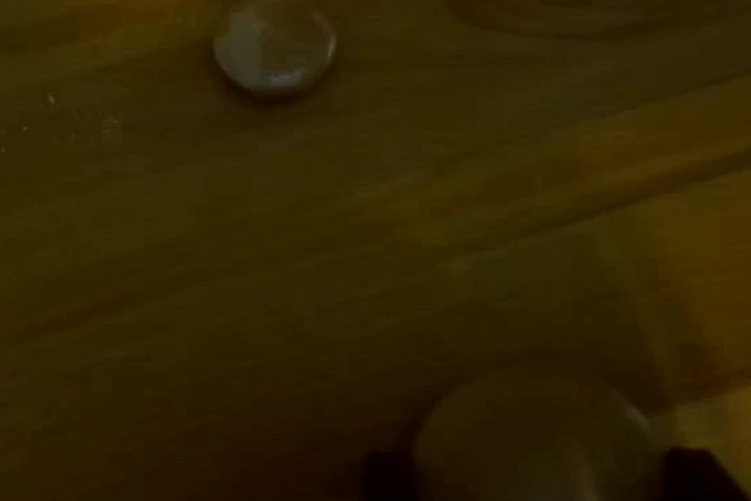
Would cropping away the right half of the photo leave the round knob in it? No
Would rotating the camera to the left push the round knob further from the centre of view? Yes
